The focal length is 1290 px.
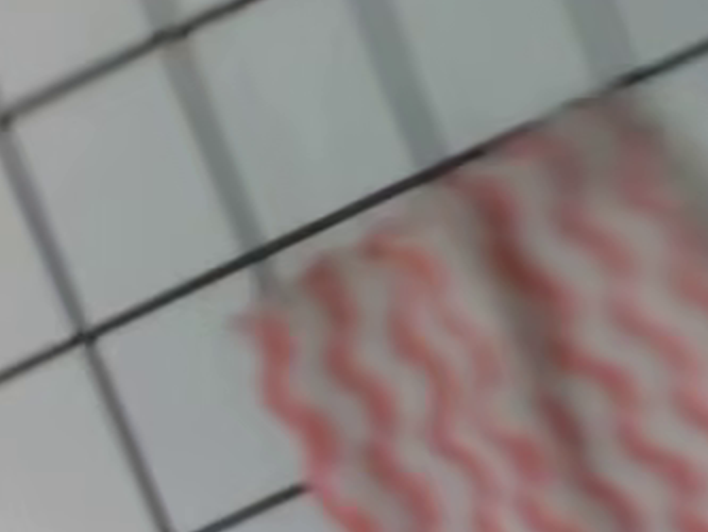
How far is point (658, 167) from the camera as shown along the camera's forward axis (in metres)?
0.255

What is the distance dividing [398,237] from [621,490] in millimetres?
66

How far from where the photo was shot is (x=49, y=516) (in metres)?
0.270

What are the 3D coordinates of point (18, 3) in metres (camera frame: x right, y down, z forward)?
(-0.069, -0.054, 0.275)

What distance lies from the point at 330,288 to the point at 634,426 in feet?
0.217

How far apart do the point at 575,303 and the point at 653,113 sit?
0.133 feet

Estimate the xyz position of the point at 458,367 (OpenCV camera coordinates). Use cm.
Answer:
(2.0, 2.0, 25.0)

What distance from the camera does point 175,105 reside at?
10.63 inches

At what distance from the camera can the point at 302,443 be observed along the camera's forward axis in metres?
0.257

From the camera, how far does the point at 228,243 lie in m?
0.267

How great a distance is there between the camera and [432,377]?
0.822 ft

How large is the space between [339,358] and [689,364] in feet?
0.226

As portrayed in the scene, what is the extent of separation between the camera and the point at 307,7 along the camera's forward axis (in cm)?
26.6

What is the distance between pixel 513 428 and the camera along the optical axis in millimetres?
249

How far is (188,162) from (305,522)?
78 millimetres

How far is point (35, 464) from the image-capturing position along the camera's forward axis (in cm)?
27.1

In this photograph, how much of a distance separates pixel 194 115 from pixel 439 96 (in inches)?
1.98

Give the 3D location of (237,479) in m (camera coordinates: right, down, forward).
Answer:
(-0.024, 0.044, 0.265)
